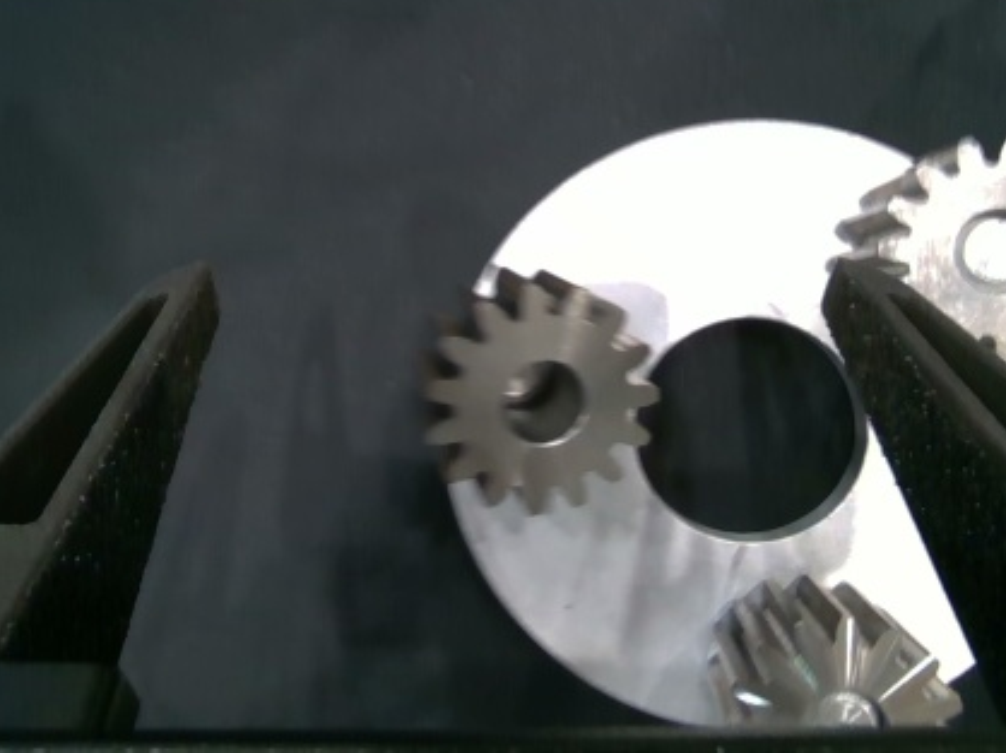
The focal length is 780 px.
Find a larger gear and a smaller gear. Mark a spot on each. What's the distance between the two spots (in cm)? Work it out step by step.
Larger gear: at (975, 224), depth ≈ 14.4 cm
Smaller gear: at (537, 395), depth ≈ 16.2 cm
Difference in the image plane ≈ 8.6 cm
Depth difference = 16.2 − 14.4 = 1.8 cm
Straight-line distance = √(difference in the image plane² + depth difference²) = √(8.6² + 1.8²) = 8.8 cm
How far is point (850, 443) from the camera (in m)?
0.18
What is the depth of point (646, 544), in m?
0.17
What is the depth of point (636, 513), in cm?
17.6
